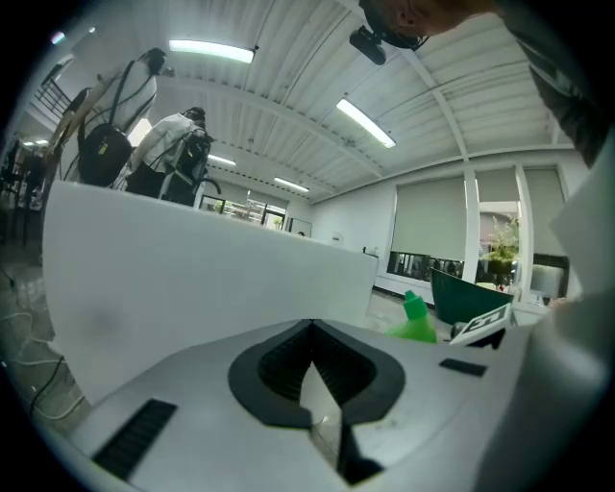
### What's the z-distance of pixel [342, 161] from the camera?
338 centimetres from the camera.

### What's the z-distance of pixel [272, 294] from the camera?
23 centimetres from the camera.

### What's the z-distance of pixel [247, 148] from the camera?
340 centimetres from the camera.

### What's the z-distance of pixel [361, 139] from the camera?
245 centimetres from the camera.

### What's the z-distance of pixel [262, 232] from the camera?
21 centimetres from the camera.

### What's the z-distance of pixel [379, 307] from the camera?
194 centimetres from the camera.

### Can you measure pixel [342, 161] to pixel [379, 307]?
Approximately 342 centimetres.

